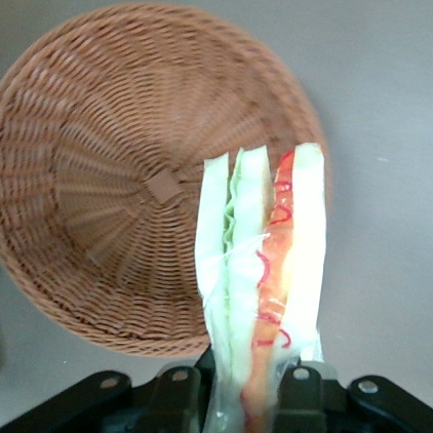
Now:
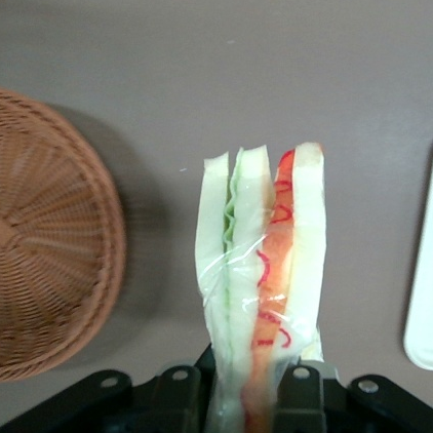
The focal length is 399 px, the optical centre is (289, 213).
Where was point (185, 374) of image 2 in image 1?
on the gripper
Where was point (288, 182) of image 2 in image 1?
moved
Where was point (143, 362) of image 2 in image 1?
hidden
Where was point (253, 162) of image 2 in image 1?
moved
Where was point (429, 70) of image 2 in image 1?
out of view
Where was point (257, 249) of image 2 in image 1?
moved
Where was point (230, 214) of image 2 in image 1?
moved
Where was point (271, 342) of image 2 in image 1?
moved
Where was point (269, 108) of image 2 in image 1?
out of view
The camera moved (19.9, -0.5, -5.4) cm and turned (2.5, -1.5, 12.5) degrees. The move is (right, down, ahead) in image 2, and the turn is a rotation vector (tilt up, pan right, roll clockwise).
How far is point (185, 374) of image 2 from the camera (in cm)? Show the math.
Match in image 1: it moves with the camera, so can't triangulate
Depth by eye: about 11.5 cm
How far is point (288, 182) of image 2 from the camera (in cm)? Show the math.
Match in image 1: it moved, so can't triangulate
Depth by eye: about 15.1 cm
